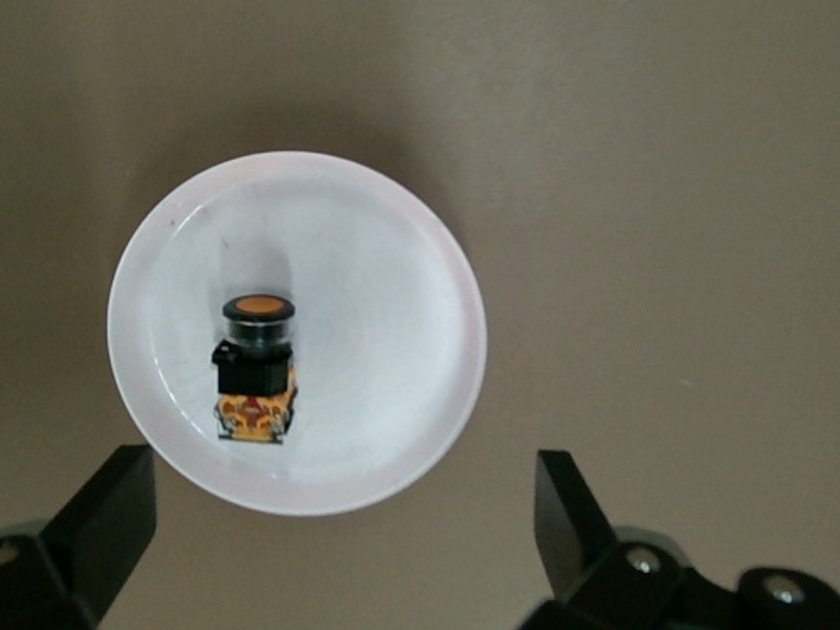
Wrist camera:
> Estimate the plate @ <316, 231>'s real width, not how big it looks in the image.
18.5 cm
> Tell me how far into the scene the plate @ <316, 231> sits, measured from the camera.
31.8 cm
